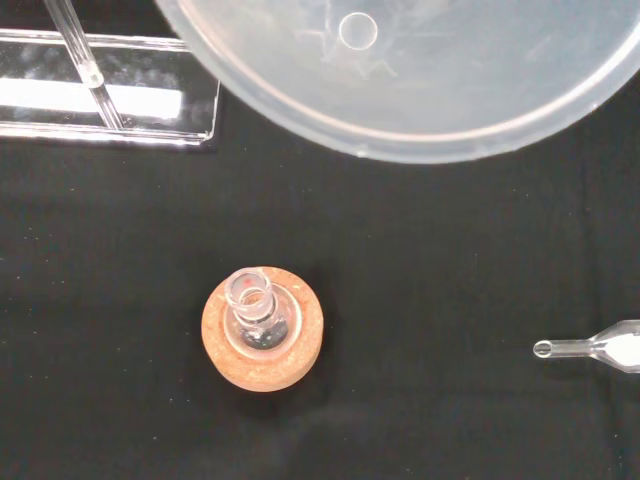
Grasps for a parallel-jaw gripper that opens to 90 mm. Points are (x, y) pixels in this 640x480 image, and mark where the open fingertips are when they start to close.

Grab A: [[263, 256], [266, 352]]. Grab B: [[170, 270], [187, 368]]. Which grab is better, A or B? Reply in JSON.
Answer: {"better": "A", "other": "misses"}

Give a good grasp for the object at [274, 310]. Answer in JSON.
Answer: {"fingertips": [[195, 333], [302, 267]]}

